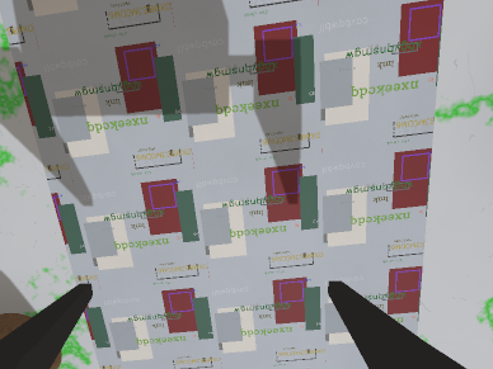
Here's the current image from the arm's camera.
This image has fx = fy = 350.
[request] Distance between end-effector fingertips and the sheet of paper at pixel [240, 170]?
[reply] roughly 6.9 centimeters
